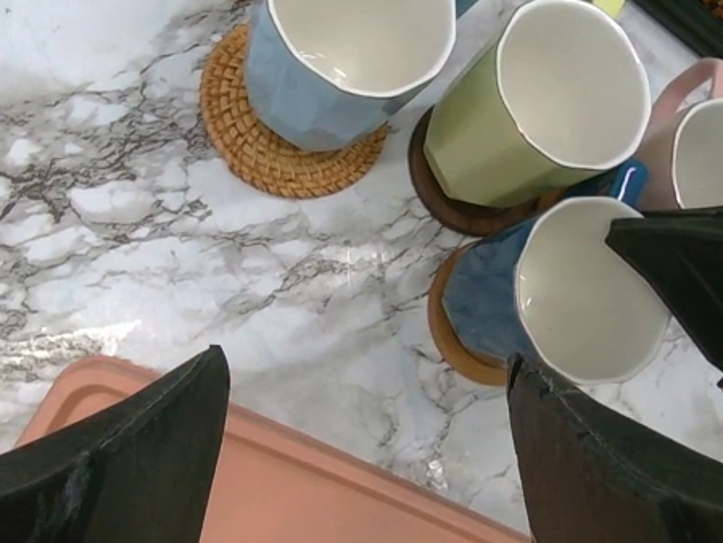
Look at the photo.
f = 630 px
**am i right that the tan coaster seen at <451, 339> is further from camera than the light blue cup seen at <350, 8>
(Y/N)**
Y

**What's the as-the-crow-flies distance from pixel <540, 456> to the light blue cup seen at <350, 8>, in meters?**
It's about 0.230 meters.

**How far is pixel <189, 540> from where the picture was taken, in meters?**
Roughly 0.123 meters from the viewpoint.

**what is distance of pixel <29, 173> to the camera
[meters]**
About 0.324 meters.

